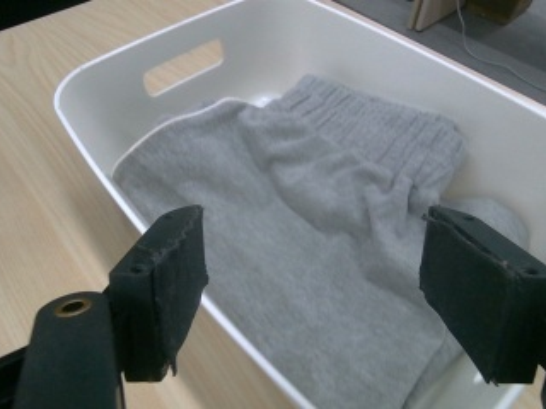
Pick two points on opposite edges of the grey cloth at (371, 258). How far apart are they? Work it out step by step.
Real span ≈ 21.6 cm
Edges: (238, 101), (453, 355)
Span in pixels = sqrt((453 - 238)^2 + (355 - 101)^2) = 333 px
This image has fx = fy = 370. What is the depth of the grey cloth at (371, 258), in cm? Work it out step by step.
Distance = focal length * real span / span in pixels = 370 * 21.6 / 333 = 24.0 cm
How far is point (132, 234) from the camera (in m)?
0.271
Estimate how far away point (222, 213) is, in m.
0.252
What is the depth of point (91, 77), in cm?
23.6
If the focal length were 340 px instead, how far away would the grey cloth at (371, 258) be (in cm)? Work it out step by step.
Distance = focal length * real span / span in pixels = 340 * 21.6 / 333 = 22.1 cm
